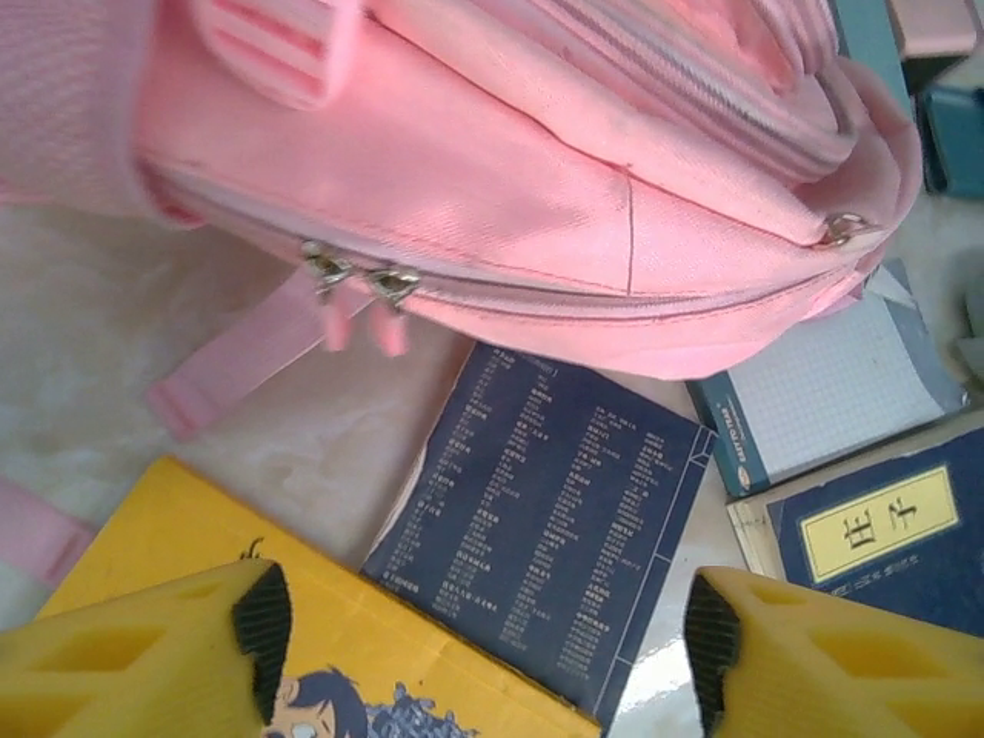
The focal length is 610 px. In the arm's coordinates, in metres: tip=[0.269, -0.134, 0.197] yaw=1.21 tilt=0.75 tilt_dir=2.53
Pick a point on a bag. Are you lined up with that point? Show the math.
Bag: pixel (506, 169)
Where the gripper would land if it went straight down: (392, 556)
Error right in the image ≈ 0.011 m
Error up in the image ≈ 0.095 m
Image right, in the arm's axes = (cos(yaw), sin(yaw)) = (cos(1.21), sin(1.21)) = (0.353, 0.936)
Image up, in the arm's axes = (-sin(yaw), cos(yaw)) = (-0.936, 0.353)
Move = error right · image right + error up · image up = 0.011 · (0.353, 0.936) + 0.095 · (-0.936, 0.353) = (-0.085, 0.044) m
Goal = tip + move = (0.269, -0.134) + (-0.085, 0.044) = (0.184, -0.090) m
Length of the move = √((-0.085)² + 0.044²) = 0.096 m
Lined up (within 0.02 m)? 0.096 ≥ 0.02, so no
